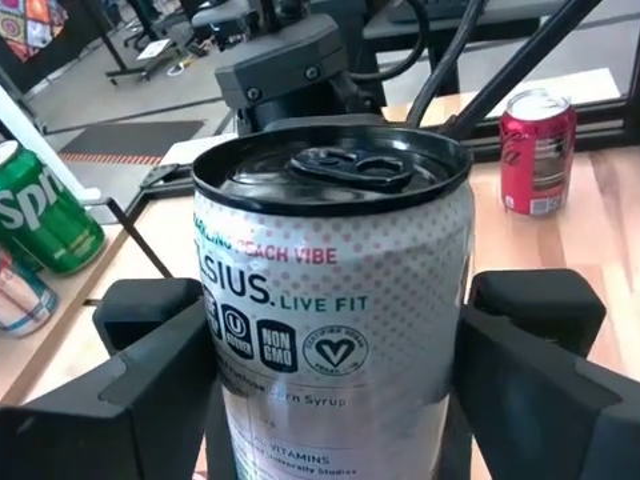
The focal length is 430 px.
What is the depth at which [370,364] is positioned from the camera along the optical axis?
78 millimetres

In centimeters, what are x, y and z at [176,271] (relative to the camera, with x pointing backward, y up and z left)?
(-60.0, -4.4, 20.4)

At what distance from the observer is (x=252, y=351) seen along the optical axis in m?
0.080

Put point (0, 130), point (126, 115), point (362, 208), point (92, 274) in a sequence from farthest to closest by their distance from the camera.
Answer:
point (126, 115) → point (0, 130) → point (92, 274) → point (362, 208)

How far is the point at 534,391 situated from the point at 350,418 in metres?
0.032

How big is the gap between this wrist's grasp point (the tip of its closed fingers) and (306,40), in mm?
133

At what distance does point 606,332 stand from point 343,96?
319 mm

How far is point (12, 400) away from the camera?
12.95 inches

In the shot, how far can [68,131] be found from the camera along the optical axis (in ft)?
12.336

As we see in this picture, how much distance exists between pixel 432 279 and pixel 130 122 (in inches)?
152.22

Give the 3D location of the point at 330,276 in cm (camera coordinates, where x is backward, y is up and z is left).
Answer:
(-7.0, -0.6, -0.1)

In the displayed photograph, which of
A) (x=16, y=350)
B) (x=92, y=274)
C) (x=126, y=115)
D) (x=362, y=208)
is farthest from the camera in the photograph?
(x=126, y=115)

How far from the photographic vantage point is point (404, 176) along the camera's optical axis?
0.084 m

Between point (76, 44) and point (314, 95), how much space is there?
5.782 metres

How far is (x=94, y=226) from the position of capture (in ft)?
1.359

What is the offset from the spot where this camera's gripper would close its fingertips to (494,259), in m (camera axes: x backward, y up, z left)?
(-0.352, 0.000, -0.178)

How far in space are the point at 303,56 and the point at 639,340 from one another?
356 mm

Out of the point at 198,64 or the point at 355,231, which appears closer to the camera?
the point at 355,231

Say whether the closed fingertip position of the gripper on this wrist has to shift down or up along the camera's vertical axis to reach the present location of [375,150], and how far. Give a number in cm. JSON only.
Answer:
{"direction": "up", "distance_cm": 4.1}

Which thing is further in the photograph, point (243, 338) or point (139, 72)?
point (139, 72)

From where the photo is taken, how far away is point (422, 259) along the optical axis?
7.3 cm

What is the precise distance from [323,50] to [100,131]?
12.802 ft

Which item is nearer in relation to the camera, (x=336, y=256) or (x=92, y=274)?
(x=336, y=256)

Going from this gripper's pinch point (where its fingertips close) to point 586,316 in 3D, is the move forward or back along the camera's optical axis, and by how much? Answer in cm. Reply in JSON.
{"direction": "forward", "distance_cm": 3.5}

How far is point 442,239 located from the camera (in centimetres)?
7.4

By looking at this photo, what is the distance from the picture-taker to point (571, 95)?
622mm

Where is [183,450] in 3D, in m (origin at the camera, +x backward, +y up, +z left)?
(-0.077, -0.038, 0.025)
